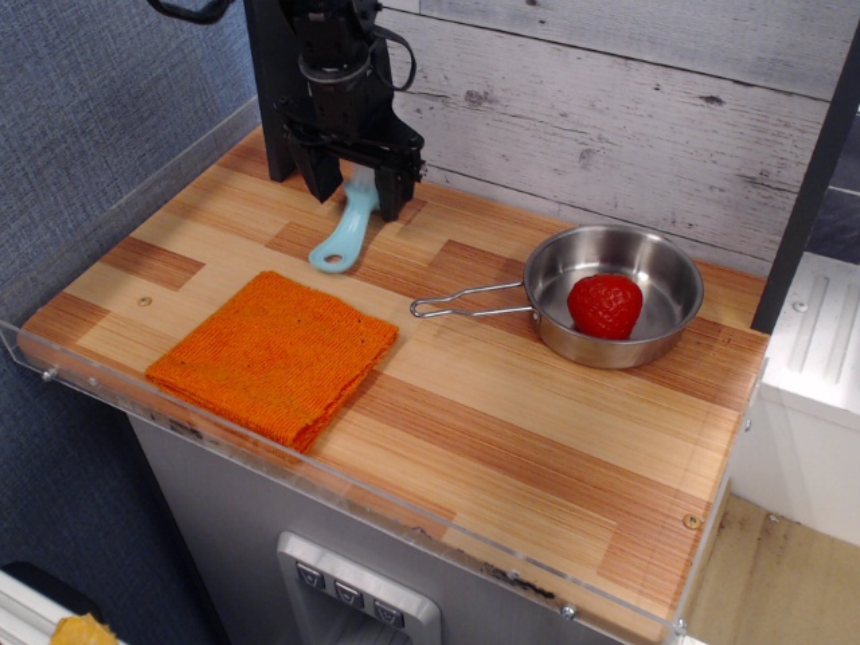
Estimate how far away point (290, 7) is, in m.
0.44
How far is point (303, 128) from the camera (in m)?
0.52
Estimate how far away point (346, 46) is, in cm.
44.1
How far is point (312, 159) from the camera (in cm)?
52.4
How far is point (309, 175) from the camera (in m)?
0.54
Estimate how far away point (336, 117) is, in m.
0.48
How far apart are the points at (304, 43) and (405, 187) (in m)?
0.12
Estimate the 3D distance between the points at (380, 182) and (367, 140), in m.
0.03
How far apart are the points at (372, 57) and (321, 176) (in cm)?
9.9
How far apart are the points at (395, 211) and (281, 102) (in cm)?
9.9
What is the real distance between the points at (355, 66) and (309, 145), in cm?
7.8
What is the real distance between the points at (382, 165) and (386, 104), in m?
0.04
